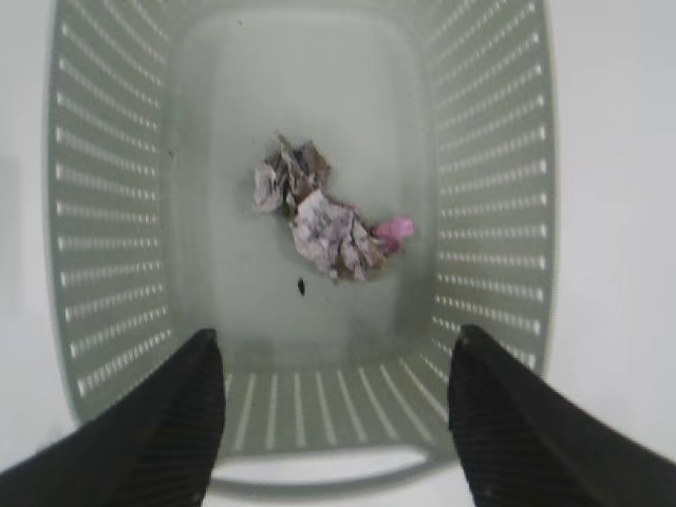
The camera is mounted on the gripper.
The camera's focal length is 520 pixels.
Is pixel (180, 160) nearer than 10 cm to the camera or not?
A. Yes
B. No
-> B.
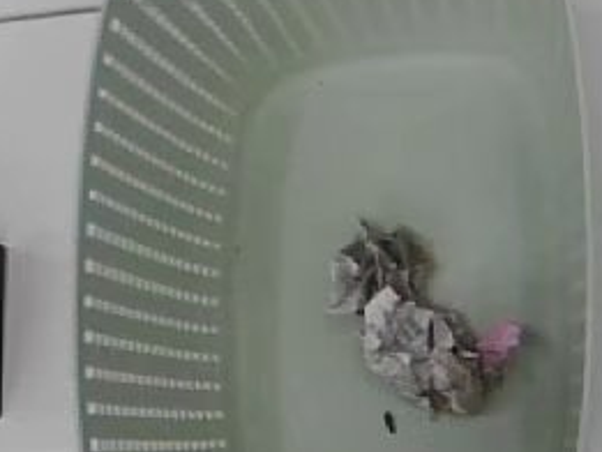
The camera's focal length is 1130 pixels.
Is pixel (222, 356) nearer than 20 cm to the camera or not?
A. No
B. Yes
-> A.
